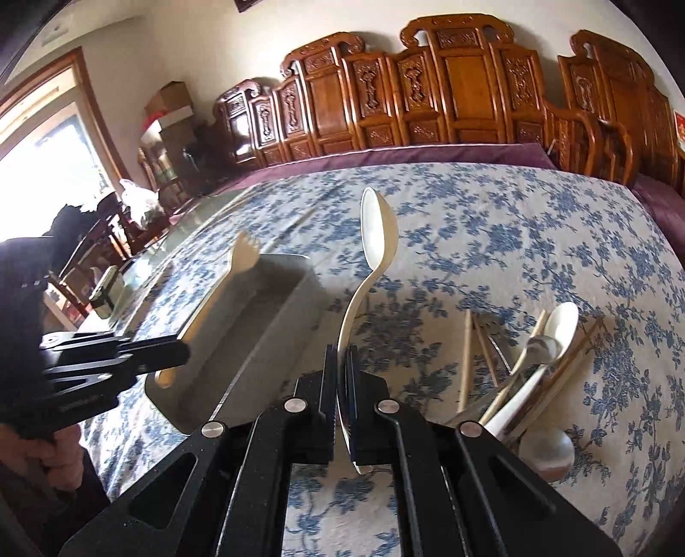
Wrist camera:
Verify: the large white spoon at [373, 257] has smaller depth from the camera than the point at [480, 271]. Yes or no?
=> Yes.
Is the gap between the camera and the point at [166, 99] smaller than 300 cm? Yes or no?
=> Yes.
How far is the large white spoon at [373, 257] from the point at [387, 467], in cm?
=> 14.5 cm.
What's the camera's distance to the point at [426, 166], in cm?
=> 50.5 cm.
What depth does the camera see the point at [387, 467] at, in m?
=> 0.153 m.
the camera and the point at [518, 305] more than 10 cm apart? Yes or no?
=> Yes.
